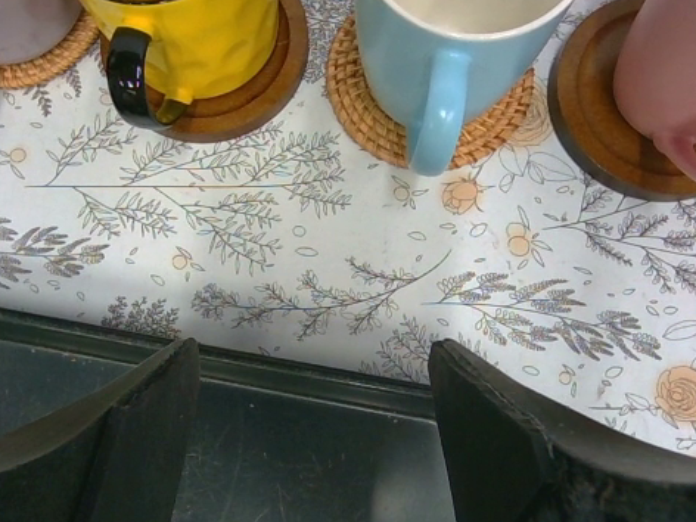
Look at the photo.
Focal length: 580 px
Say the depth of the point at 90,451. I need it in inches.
3.1
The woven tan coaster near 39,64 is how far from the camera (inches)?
11.8
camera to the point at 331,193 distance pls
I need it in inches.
11.6
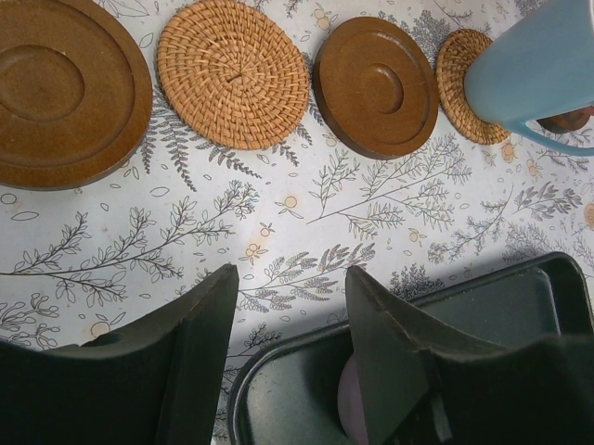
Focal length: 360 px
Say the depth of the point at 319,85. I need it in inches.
9.9
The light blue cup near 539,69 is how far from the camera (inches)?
9.8
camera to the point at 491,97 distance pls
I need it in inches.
11.4
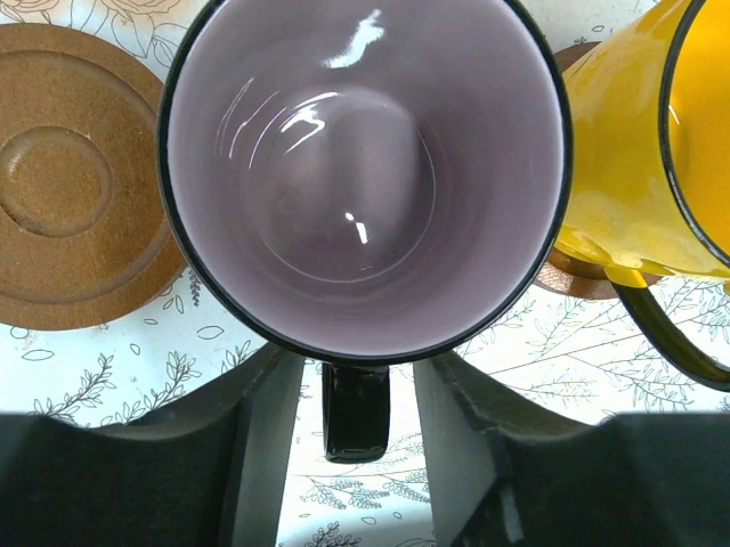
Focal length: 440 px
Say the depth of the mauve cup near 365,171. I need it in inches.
5.5
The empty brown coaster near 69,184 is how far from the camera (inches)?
6.5
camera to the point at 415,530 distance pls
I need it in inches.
8.0
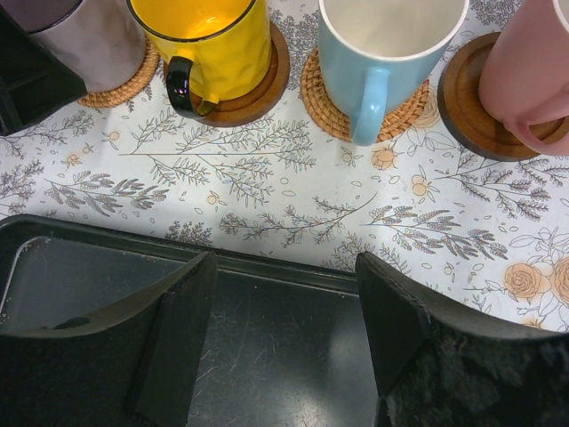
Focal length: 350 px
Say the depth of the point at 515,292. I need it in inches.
10.4
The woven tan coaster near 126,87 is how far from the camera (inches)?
12.0
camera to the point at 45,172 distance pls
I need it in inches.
11.9
